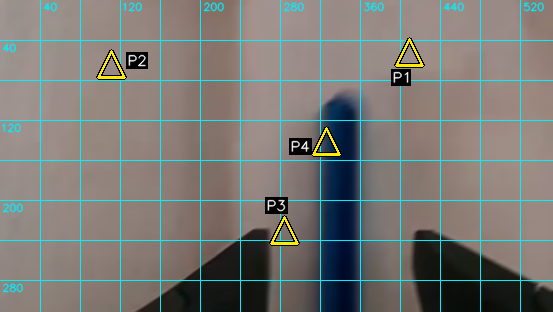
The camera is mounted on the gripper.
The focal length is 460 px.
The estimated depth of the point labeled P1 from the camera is 13.8 cm.
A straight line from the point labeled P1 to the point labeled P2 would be 8.6 cm long.
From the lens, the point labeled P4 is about 13.0 cm away.
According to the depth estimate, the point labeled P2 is 13.1 cm from the camera.
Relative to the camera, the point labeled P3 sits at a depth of 12.3 cm.
